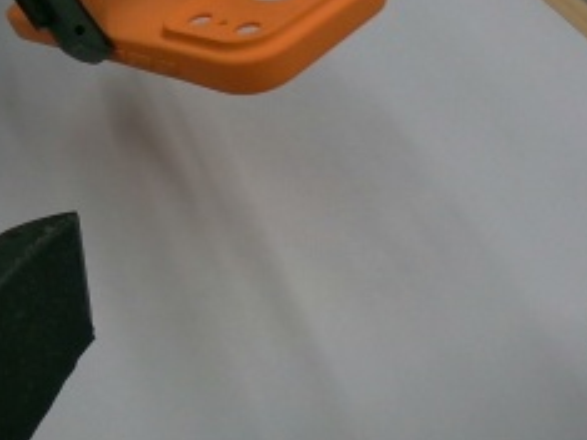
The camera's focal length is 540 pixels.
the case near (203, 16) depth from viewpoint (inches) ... 7
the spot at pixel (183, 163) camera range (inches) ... 11
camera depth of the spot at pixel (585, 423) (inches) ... 9
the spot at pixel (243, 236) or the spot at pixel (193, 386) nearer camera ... spot at pixel (193, 386)
